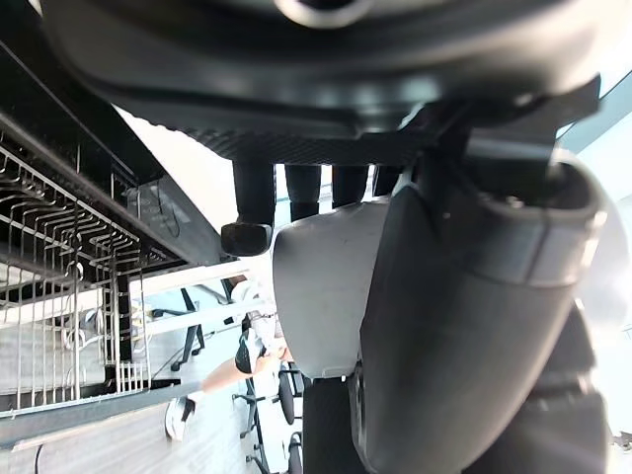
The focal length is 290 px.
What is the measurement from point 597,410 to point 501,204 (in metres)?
0.07

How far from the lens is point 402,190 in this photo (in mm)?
63

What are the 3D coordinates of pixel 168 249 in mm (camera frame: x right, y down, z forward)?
(-347, -7, 640)

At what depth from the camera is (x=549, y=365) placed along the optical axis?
0.07m

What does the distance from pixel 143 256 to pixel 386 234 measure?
2.341 ft

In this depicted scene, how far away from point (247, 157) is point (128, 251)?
0.68m

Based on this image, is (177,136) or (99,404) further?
(99,404)

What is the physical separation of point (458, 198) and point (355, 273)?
0.187 ft

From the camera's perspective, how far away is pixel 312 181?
14.0cm

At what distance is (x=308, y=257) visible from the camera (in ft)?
0.36

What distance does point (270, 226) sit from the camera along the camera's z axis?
13.0 cm

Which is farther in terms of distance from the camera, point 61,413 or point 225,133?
point 61,413

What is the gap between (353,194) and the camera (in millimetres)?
140

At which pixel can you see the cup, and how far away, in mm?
(320,286), 107 mm

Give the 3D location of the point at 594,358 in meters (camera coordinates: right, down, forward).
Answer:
(0.071, 0.029, 0.079)

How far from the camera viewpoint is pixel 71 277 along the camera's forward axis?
0.58 m

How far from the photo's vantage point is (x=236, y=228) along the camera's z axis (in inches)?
4.87
